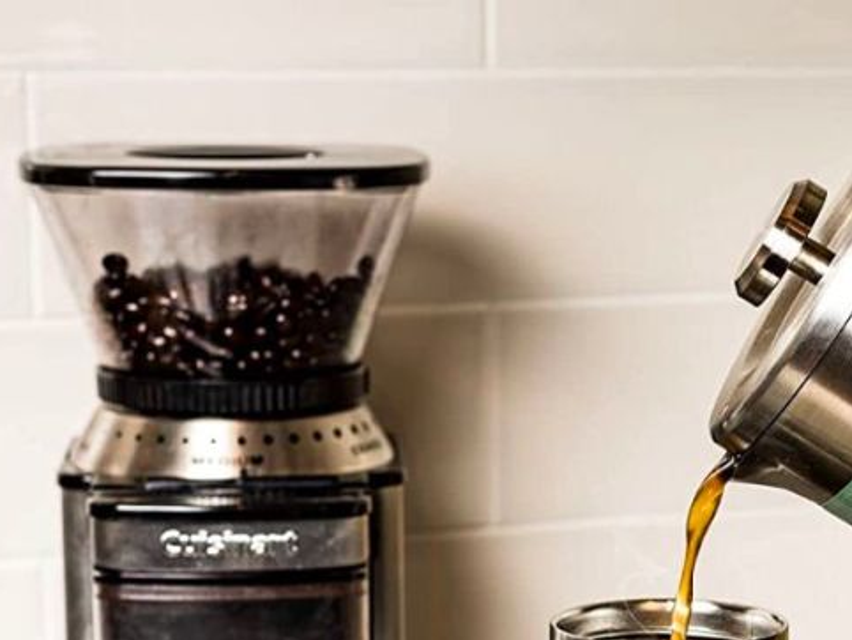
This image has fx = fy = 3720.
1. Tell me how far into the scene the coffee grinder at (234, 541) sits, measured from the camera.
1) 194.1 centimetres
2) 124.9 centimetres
2)
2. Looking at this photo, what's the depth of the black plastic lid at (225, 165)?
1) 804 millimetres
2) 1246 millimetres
2)
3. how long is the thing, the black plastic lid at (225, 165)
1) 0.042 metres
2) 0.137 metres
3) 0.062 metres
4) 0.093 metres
2)
